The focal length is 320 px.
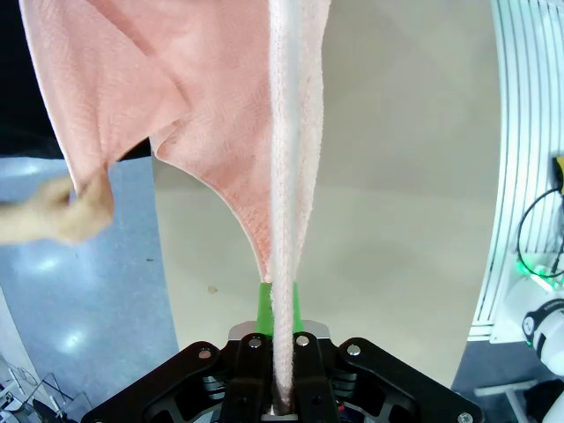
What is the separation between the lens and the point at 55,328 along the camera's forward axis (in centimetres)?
211.7

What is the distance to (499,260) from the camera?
1.964 feet

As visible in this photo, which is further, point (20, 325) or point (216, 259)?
point (20, 325)

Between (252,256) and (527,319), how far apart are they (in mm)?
590

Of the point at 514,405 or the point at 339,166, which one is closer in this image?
the point at 339,166

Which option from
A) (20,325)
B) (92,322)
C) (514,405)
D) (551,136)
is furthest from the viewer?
(20,325)

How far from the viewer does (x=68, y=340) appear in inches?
83.09

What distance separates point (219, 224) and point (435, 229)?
0.367 meters

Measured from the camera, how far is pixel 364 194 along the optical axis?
0.490 m

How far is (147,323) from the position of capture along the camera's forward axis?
182.6 cm

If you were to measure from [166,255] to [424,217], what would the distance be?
47.6cm

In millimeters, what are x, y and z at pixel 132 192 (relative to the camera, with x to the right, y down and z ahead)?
(-803, -131, 1601)

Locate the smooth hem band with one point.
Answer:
(284, 176)

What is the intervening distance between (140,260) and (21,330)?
211.6cm

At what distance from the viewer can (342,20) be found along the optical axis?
1.395 ft

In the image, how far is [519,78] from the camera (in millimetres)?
493

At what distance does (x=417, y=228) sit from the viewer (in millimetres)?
486

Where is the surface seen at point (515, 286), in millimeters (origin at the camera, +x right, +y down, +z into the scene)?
(543, 162, 587)
